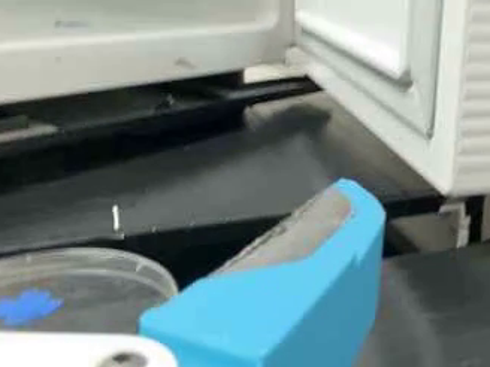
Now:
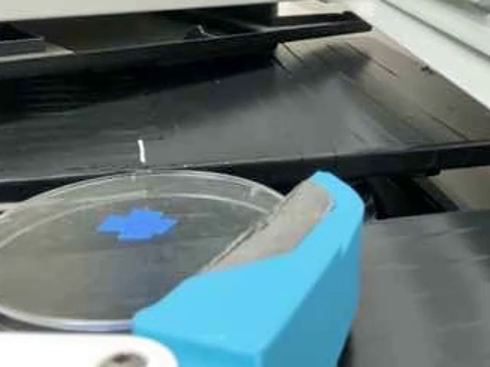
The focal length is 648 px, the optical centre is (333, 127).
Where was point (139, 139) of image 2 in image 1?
[114, 206]
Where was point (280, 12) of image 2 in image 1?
[246, 78]
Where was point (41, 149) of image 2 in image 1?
[25, 221]
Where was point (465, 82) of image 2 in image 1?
[396, 144]
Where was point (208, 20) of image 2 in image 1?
[180, 88]
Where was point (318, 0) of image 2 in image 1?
[282, 64]
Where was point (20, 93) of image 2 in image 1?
[5, 168]
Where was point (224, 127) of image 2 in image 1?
[191, 191]
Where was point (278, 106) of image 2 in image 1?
[241, 168]
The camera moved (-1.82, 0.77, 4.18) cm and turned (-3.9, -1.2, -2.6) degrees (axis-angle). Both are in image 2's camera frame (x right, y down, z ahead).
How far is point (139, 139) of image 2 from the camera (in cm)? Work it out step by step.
Match in image 1: (114, 206)
Lens distortion: small
Corrected for the turn = (114, 206) rotated by (3.9, 1.2, 2.6) degrees = (128, 152)
Disparity in y = 152 − 139 = 13 px
Pixels from centre = 152 − 127 = 25 px
Depth = (focal length × move down − pixels from centre × move ahead) / disparity = (648 × 0.77 − 25 × 4.18) / 13 = (498.96 − 104.5) / 13 = 394.46 / 13 = 30.3 cm
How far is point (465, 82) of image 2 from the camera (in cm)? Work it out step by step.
Match in image 1: (396, 144)
Lens distortion: small
Corrected for the turn = (396, 144) rotated by (3.9, 1.2, 2.6) degrees = (410, 103)
Disparity in x = 410 − 465 = -55 px
Pixels from centre = 410 − 333 = 77 px
Depth = (focal length × move right − pixels from centre × move ahead) / disparity = (648 × (-1.82) − 77 × 4.18) / (-55) = (-1179.36 − 321.86) / (-55) = -1501.22 / (-55) = 27.3 cm
